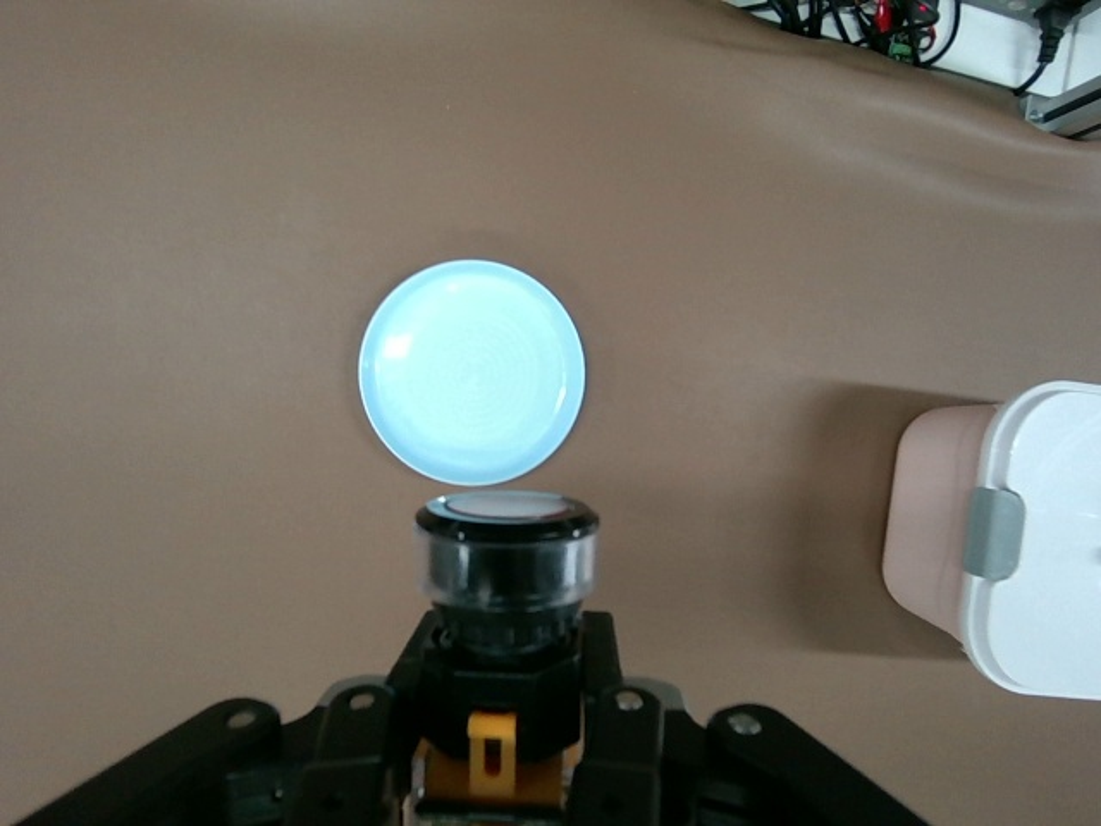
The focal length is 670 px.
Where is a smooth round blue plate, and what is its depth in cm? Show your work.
Location: (472, 370)
Opposite edges: (358, 373), (585, 373)
Apparent size = 585 - 358 = 227 px
Actual size ~ 18.9 cm
Depth = focal length * actual size / apparent size = 670 * 18.9 / 227 = 55.8 cm
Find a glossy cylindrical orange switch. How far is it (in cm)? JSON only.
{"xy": [506, 568], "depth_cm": 12.5}
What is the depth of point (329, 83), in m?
0.545
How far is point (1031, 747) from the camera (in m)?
0.677
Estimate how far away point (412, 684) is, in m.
0.126
